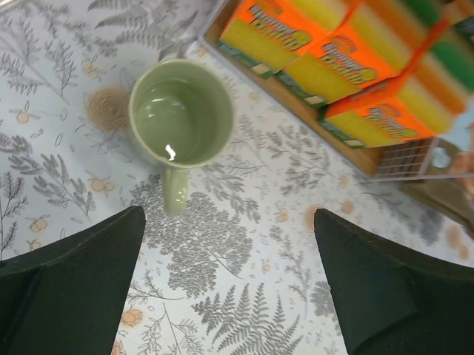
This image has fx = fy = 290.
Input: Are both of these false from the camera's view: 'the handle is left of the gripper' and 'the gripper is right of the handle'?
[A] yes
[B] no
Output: B
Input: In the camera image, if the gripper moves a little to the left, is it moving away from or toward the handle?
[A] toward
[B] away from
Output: A
